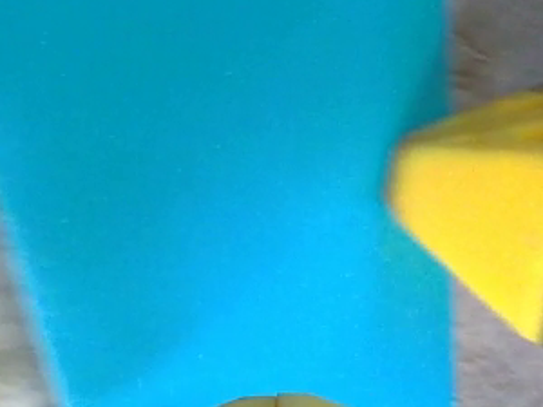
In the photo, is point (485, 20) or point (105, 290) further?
point (485, 20)

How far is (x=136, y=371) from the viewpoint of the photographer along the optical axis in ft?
0.371

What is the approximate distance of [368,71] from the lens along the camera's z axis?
5.12 inches

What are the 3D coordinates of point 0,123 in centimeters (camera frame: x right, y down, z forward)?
(-3.3, -1.0, 8.7)

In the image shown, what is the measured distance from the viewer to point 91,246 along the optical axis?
0.101m

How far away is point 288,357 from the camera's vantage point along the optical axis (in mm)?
138

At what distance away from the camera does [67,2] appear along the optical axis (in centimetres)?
8.8

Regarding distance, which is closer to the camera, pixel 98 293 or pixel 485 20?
pixel 98 293

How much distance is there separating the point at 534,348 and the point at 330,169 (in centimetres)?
12.0

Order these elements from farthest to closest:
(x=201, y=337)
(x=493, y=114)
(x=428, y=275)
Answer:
1. (x=428, y=275)
2. (x=493, y=114)
3. (x=201, y=337)

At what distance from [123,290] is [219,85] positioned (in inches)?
1.34

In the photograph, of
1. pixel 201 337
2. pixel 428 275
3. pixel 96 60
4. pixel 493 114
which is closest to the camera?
pixel 96 60

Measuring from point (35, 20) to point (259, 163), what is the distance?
4.5cm

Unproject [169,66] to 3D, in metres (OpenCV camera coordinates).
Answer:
(-0.015, -0.020, 0.101)

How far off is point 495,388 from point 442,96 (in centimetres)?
9.9

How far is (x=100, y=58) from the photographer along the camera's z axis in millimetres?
93

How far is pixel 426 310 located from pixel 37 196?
0.103 m

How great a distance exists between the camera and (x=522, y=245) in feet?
0.391

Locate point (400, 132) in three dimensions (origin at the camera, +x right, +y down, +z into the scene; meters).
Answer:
(0.026, -0.014, 0.142)

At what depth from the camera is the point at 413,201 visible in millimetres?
137

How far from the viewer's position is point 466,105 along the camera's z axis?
0.509 ft

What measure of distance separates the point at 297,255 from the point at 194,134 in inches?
1.39

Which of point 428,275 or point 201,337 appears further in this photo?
point 428,275
